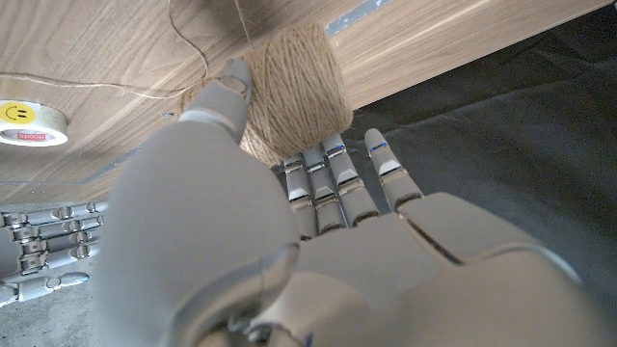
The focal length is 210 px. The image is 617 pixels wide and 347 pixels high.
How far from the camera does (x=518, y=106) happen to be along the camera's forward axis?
0.386 meters

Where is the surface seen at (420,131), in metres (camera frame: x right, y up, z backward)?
(0.245, 0.092, -0.448)

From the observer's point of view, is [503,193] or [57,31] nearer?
[57,31]

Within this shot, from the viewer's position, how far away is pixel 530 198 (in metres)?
0.360

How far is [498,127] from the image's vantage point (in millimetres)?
394

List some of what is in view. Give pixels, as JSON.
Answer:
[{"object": "smiley roll", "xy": [29, 123]}, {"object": "thin loose strand", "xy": [97, 85]}, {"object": "wound tube", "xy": [294, 88]}]

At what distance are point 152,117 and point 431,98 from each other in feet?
1.723

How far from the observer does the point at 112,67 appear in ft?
0.784

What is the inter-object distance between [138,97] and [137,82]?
34 millimetres

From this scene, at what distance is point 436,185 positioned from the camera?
421 millimetres

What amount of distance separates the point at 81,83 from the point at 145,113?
8.5 cm

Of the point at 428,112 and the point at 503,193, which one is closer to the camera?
the point at 503,193

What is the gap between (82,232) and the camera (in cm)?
33.7

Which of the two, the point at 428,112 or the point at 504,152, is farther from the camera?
the point at 428,112

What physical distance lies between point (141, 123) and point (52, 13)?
20.0 centimetres

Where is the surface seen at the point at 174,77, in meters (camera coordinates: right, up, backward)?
(-0.165, 0.120, -0.276)

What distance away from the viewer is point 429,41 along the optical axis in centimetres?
32.7

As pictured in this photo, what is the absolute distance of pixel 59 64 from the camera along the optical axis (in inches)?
8.68
